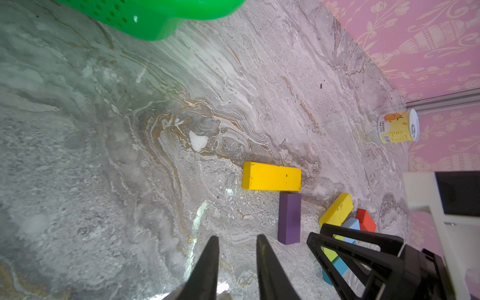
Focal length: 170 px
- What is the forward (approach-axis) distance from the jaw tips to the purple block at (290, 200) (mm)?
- Estimated 108 millimetres.
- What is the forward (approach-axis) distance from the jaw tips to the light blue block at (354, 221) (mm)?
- Estimated 159 millimetres.
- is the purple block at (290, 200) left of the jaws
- no
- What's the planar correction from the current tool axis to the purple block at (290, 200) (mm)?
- To line the gripper up with the purple block at (290, 200) in its own frame, it should move 71 millimetres to the right and 72 millimetres down.
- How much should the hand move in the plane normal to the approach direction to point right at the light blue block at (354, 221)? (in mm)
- It's 217 millimetres to the right and 169 millimetres down in the gripper's frame.
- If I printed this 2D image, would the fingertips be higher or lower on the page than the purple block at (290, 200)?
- In the 2D image, the fingertips appear lower than the purple block at (290, 200).
